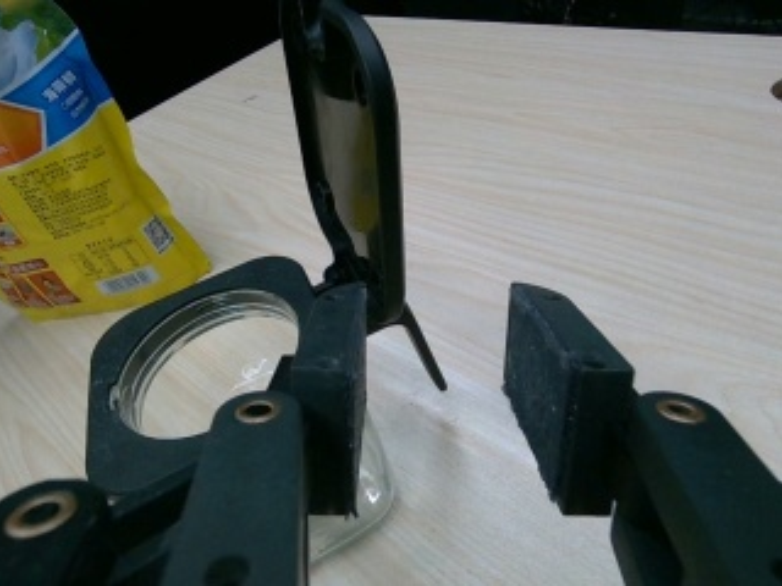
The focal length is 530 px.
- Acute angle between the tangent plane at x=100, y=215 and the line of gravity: 3 deg
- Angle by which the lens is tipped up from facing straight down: 47 deg
